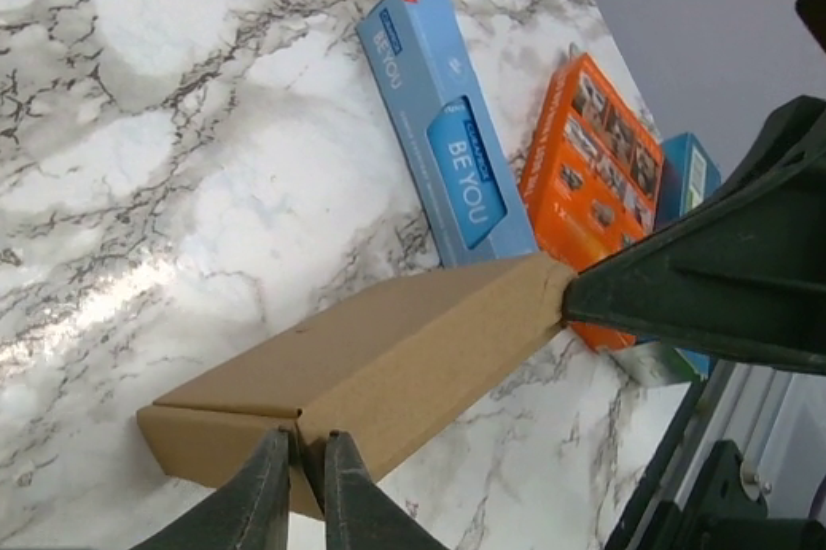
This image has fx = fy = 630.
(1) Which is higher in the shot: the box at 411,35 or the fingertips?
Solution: In the shot, the box at 411,35 appears higher than the fingertips.
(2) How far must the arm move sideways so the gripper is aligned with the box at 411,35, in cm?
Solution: The lateral shift required before the jaws line up with the box at 411,35 is 4.2 cm to the right.
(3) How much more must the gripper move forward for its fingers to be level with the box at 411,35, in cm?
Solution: Ignoring sideways offset, the box at 411,35 is ahead of the fingertips along the tool axis by 22.5 cm.
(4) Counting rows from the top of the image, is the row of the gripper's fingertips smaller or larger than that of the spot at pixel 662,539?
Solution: The row number is smaller for the gripper's fingertips.
